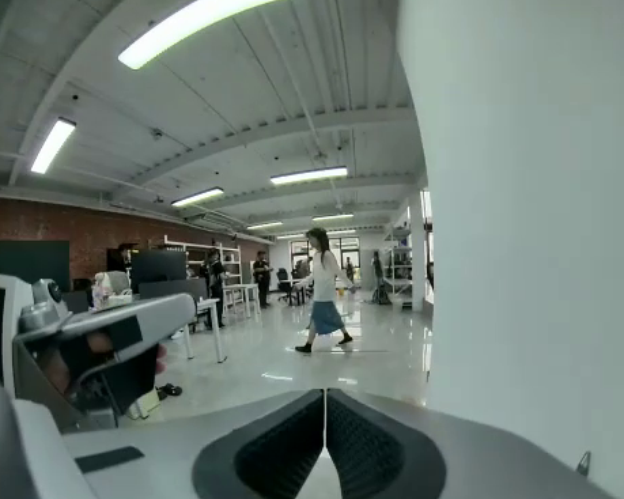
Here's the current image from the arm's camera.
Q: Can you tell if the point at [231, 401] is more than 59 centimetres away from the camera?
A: yes
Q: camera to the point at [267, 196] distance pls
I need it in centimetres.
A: 477.2 centimetres, roughly.
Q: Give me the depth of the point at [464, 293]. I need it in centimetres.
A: It's roughly 54.9 centimetres from the lens.
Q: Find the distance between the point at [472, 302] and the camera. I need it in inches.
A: 19.4 inches from the camera.
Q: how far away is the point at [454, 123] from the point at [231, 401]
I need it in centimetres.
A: Estimated: 218.8 centimetres.
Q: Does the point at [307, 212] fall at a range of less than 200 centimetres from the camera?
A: no
